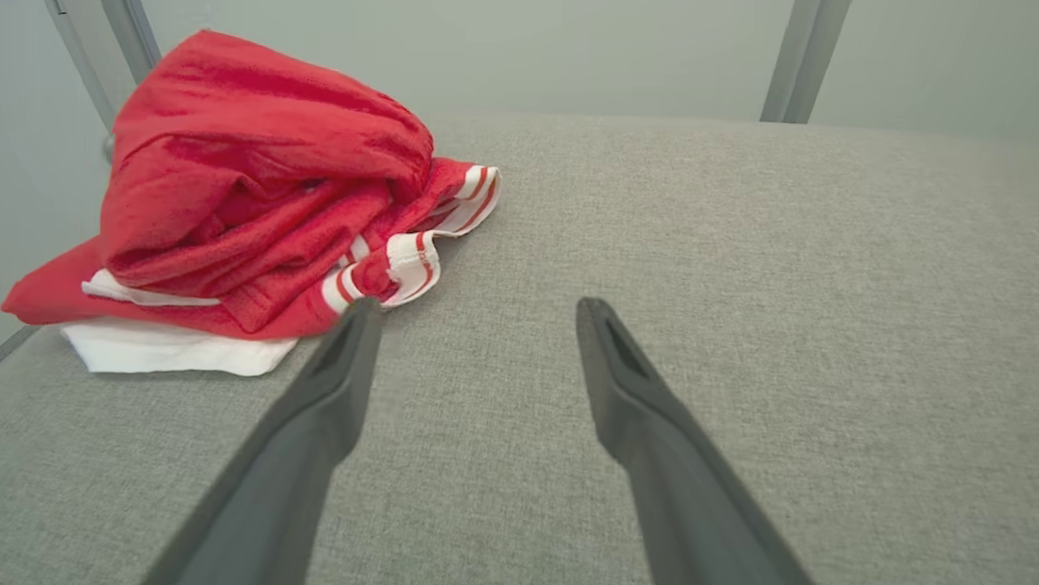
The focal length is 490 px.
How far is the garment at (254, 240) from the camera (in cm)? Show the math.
Real span ≈ 15.7 cm
Edges: (167, 371), (359, 82)
Span in the image = √((359 - 167)² + (371 - 82)²) = 347 px
Depth = focal length · real span / span in the image = 490 · 15.7 / 347 = 22.2 cm
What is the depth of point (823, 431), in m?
0.168
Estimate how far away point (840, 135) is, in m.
0.338
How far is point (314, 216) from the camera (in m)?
0.220
